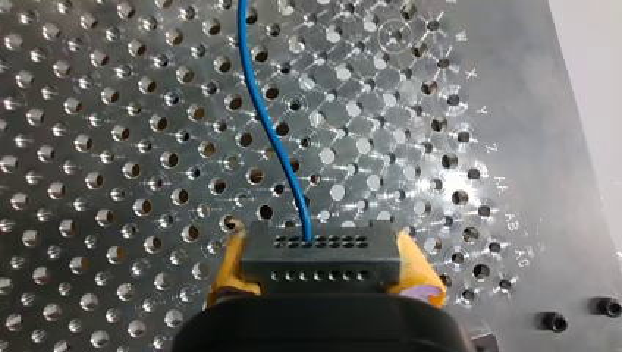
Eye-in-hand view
[request] Assess if the point at (25,68) is at a larger distance from the camera than the point at (354,235).
[A] No [B] Yes
[reply] B
[request] How far would I have to move to get from the black connector near (323,250) to the point at (414,239) in a straight line?
[A] 7.3 centimetres [B] 13.0 centimetres
[reply] B
[request] Please report the distance between the lens and the black connector near (323,250).
[A] 11.2 centimetres [B] 44.4 centimetres [C] 22.3 centimetres
[reply] A
